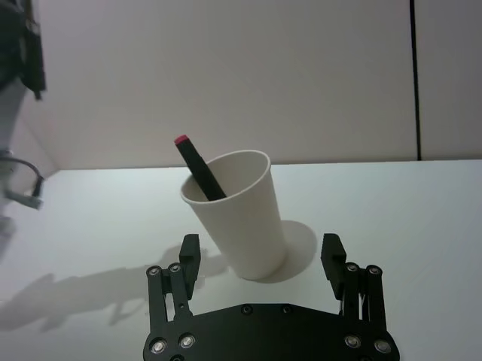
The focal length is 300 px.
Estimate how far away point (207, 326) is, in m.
0.113
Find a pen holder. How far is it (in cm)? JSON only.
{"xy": [237, 215], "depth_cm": 24.9}
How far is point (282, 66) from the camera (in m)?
0.397
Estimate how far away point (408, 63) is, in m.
0.328
